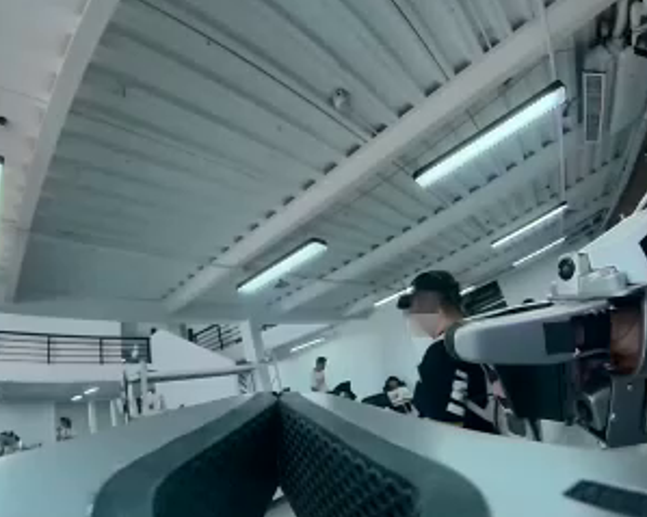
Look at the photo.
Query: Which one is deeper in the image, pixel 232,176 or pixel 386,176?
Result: pixel 386,176
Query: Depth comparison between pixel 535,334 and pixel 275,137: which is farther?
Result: pixel 275,137
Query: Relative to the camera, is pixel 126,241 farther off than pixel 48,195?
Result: yes
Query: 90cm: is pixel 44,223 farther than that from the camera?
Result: yes
